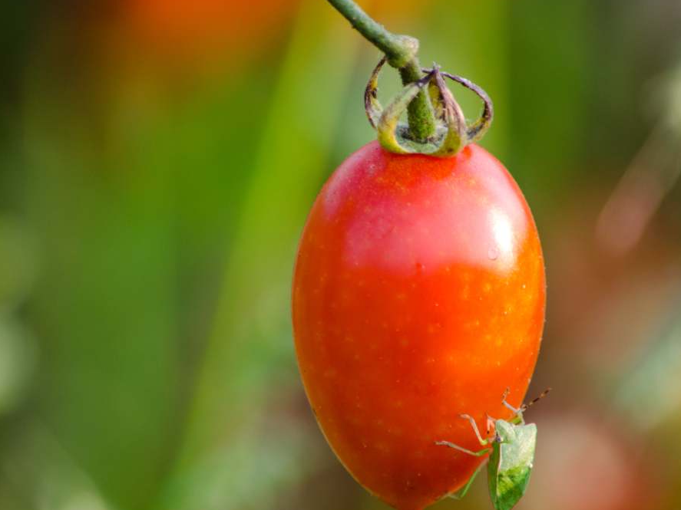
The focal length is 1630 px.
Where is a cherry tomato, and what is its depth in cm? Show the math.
Pixel: (417, 314)
Edges: (396, 508), (431, 159)
Apparent span = sqrt((431 - 396)^2 + (508 - 159)^2) = 351 px
Actual span: about 3.9 cm
Depth = focal length * actual span / apparent span = 1630 * 3.9 / 351 = 18.1 cm
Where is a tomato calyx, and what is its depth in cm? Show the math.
Pixel: (442, 110)
Edges: (365, 108), (491, 121)
Apparent span = sqrt((491 - 365)^2 + (121 - 108)^2) = 127 px
Actual span: about 1.4 cm
Depth = focal length * actual span / apparent span = 1630 * 1.4 / 127 = 18.0 cm
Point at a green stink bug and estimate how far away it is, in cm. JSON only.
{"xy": [504, 455], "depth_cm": 19.4}
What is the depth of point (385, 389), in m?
0.181
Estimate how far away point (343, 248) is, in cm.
18.0
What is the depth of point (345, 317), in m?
0.179
